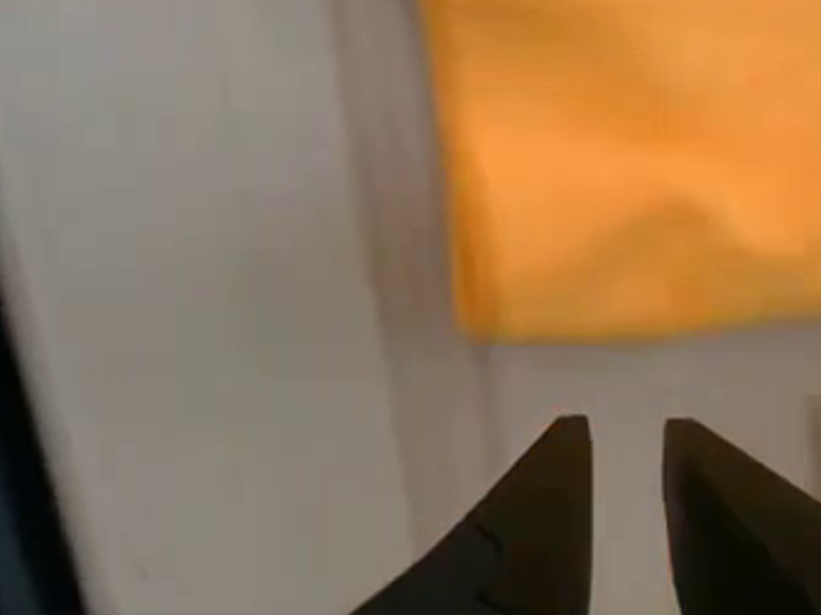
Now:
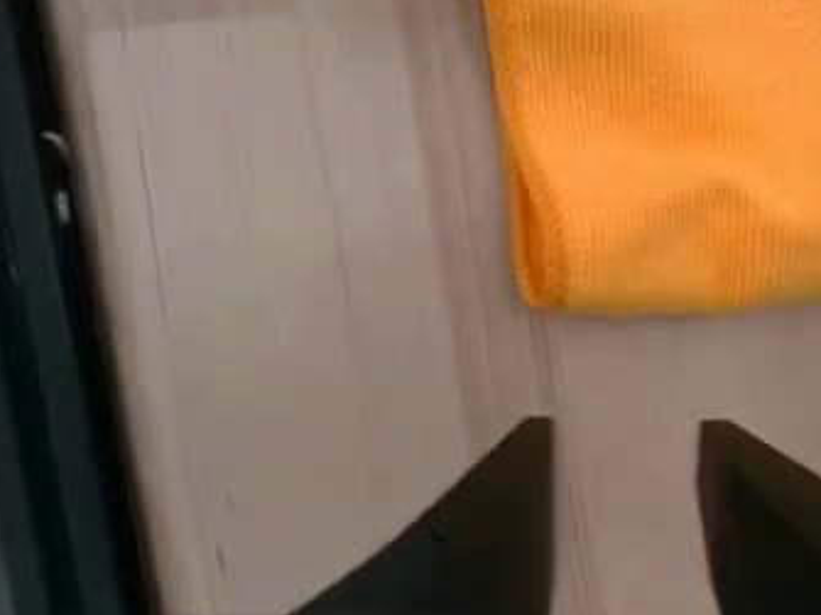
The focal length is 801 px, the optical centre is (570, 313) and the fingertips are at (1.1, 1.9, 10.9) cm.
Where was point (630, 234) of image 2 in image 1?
[579, 249]
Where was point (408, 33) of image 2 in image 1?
out of view
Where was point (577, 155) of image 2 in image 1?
[520, 166]
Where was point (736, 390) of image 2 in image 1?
[691, 405]
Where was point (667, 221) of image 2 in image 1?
[620, 236]
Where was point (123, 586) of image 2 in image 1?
[38, 583]
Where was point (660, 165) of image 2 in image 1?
[614, 177]
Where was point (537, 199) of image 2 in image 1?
[477, 213]
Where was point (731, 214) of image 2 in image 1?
[692, 231]
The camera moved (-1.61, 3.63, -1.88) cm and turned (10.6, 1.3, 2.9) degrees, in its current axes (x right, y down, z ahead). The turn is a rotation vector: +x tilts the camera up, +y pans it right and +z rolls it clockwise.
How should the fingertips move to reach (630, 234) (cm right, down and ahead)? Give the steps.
In image 1: (579, 249)
Lens distortion: small
Corrected for the turn = (579, 249) rotated by (-10.6, -1.3, -2.9) degrees = (561, 398)
Parallax in y = 398 - 234 = 164 px
Pixels from centre = 398 - 313 = 85 px
Depth = (focal length · move down - pixels from centre · move ahead) / parallax = (801 · 3.63 - 85 · (-1.88)) / 164 = (2907.63 - (-159.8)) / 164 = 3067.43 / 164 = 18.7 cm
Right of the camera = (x - centre x) · depth / focal length = (630 - 570) · 18.7 / 801 = 1.4 cm
Down from the camera = (y - centre y) · depth / focal length = (234 - 313) · 18.7 / 801 = -1.8 cm
From the fingertips = (right, down, depth) - fingertips = (1.4, -1.8, 18.7) - (1.1, 1.9, 10.9) = (0.3, -3.7, 7.8) cm
Between the fingers? no
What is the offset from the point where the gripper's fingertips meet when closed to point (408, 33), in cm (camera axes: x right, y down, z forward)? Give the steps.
In image 1: out of view, so can't triangulate
Depth by eye ≈ 18.9 cm
Right of the camera = (x - centre x) · depth / focal length = (408 - 570) · 18.9 / 801 = -3.8 cm
Down from the camera = (y - centre y) · depth / focal length = (33 - 313) · 18.9 / 801 = -6.6 cm
From the fingertips = (right, down, depth) - fingertips = (-3.8, -6.6, 18.9) - (1.1, 1.9, 10.9) = (-4.9, -8.5, 8.0) cm
Between the fingers? no
